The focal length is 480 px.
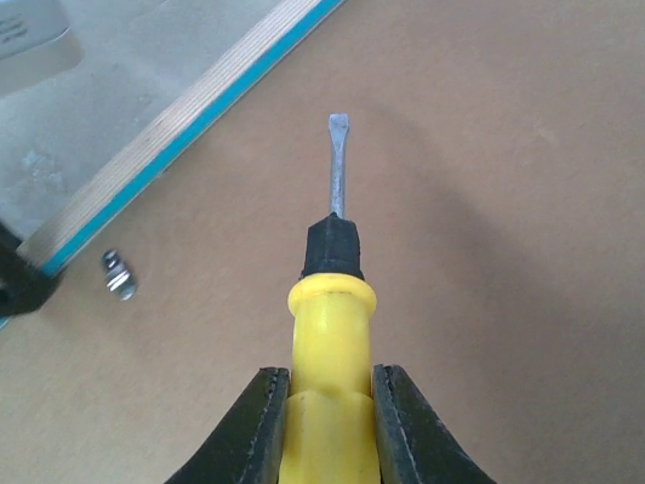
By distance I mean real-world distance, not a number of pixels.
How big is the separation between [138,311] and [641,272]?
182 mm

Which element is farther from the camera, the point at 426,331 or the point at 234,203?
the point at 234,203

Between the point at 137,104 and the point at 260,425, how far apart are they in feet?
0.638

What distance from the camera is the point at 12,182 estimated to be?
22.3 cm

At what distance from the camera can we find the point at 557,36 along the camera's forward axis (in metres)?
0.191

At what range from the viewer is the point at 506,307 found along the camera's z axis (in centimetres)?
16.3

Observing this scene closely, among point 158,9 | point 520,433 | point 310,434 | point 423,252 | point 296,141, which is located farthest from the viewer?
point 158,9

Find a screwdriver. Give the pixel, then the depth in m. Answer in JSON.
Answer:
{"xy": [330, 305], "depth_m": 0.096}

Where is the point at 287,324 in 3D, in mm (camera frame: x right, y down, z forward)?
(-13, 30, 174)

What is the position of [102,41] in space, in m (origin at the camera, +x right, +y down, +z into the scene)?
(-0.113, -0.102, 0.239)

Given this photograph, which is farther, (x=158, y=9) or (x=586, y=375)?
(x=158, y=9)

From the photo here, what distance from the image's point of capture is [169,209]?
0.641 feet

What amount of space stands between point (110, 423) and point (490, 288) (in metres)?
0.146

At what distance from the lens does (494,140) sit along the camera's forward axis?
18.0cm

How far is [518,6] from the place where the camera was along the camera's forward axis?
0.655ft

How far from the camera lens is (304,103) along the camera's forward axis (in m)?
0.199

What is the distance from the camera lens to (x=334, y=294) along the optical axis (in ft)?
0.318

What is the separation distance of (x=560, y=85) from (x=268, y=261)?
133 mm
